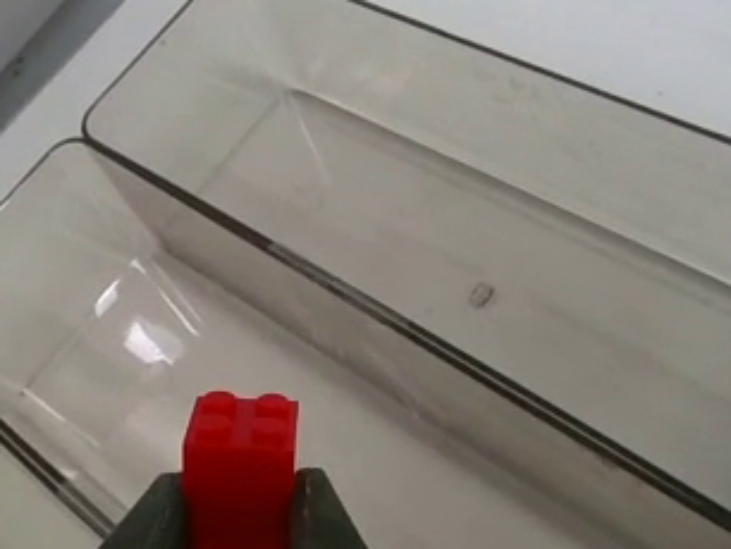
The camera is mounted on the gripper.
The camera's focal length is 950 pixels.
Is pixel (529, 466) nearer to the point the photo was taken from than the small red lego at (240, 471)?
Nope.
Does pixel (526, 330) sit beyond the 0.2 m mark from the camera?
Yep.
How far back from the lens is pixel (579, 328)? Measure in meters. A rough figure will do. Number only.
0.27
Pixel (488, 94) vs pixel (600, 459): how much deeper into the scene is the first? Measure in meters. A rough figure will do. Number only.
0.08
Tell me the distance from the viewpoint to pixel (488, 359). Measure in meters. A rough figure will do. Number only.
0.27
Give me the depth of pixel (120, 268). Measure in meters. A rough figure will do. Number only.
0.33
